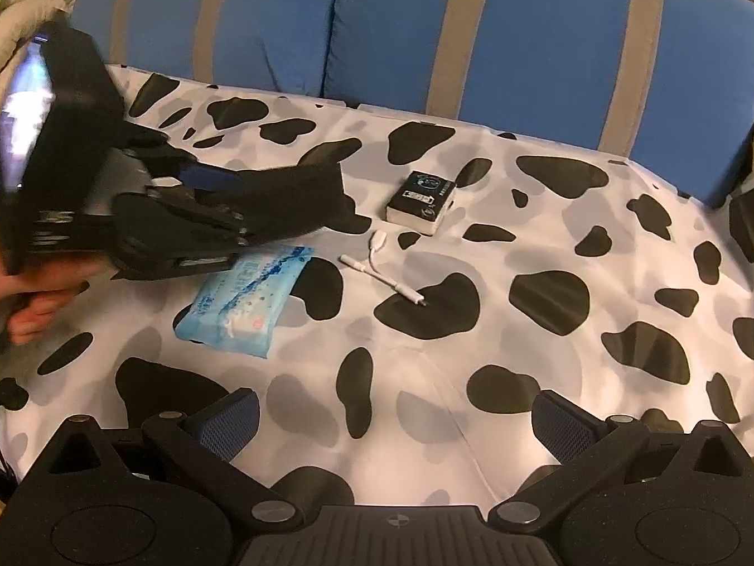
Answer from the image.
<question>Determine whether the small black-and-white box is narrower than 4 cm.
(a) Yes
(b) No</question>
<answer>b</answer>
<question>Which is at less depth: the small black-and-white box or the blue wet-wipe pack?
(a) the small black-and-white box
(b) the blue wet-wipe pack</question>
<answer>b</answer>
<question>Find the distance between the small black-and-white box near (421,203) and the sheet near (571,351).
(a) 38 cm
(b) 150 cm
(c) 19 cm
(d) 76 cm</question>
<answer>c</answer>
